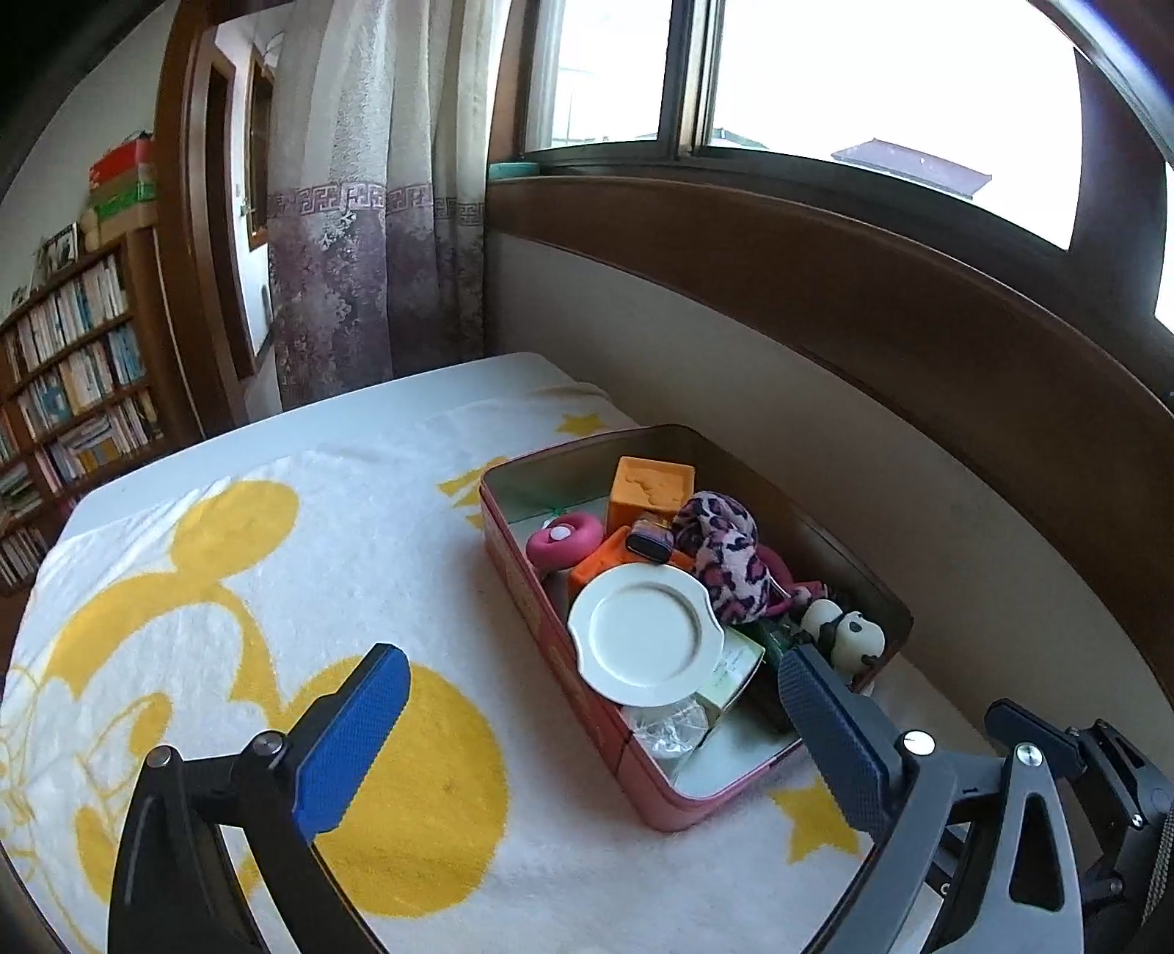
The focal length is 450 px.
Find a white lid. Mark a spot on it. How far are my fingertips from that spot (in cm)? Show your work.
Where the fingertips would meet: pixel (592, 633), depth ≈ 13.1 cm
White lid: pixel (646, 630), depth ≈ 18.8 cm
Forward = object depth − fingertip depth = 18.8 − 13.1 = 5.7 cm
Right of the fingertips ≈ 2.3 cm
Down from the fingertips ≈ 1.4 cm
Total distance = √(forward² + right² + down²) = √(5.7² + 2.3² + 1.4²) = 6.3 cm
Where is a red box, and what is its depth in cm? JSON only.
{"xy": [572, 475], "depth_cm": 34.1}
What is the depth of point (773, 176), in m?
0.335
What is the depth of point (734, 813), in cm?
17.8
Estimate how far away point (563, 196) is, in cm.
51.6
